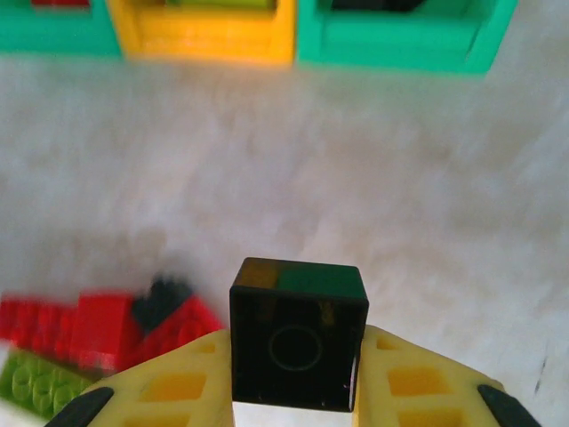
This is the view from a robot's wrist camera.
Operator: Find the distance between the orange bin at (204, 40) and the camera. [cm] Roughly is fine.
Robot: About 23cm.
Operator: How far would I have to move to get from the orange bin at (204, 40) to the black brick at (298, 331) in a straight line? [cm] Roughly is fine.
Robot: About 22cm.
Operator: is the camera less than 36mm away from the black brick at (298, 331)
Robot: No.
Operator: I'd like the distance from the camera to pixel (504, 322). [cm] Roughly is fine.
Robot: About 22cm.
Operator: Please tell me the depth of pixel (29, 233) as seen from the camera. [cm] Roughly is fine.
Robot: About 26cm.
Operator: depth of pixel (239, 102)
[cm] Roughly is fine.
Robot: About 26cm.
